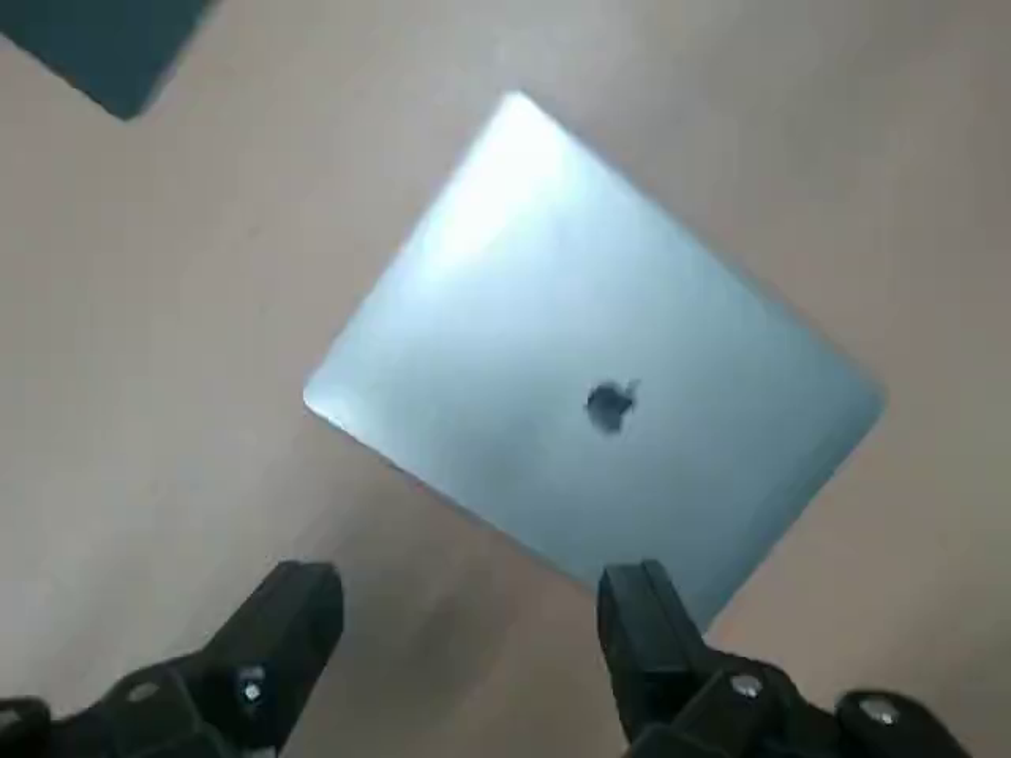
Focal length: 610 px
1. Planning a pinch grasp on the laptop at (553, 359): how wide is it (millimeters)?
220mm
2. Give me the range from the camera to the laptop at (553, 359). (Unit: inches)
14.8in
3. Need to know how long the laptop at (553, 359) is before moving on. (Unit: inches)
12.3in
